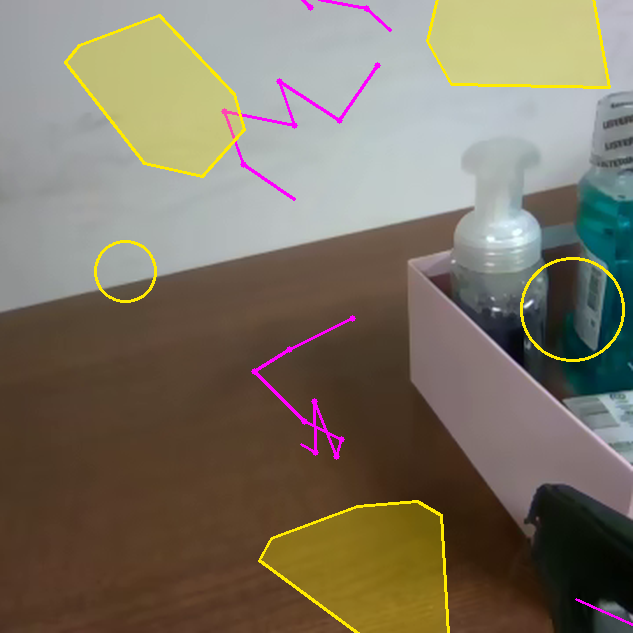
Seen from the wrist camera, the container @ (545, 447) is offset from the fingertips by 0.120 meters to the right.
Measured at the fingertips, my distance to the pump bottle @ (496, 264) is 0.235 meters.
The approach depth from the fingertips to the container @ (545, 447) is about 0.122 meters.
